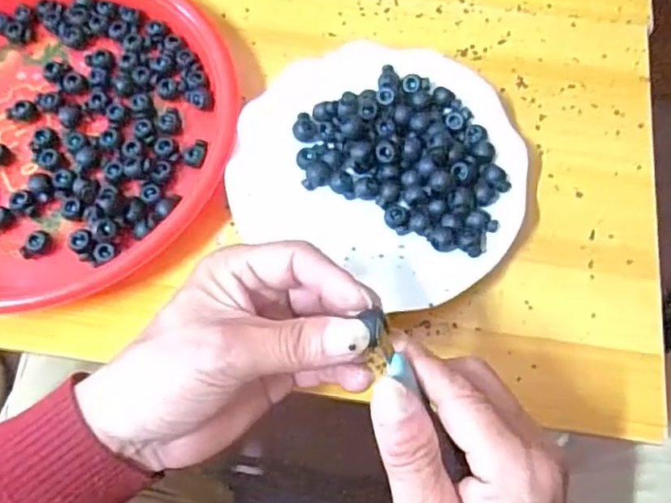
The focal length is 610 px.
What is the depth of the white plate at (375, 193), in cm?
39.8
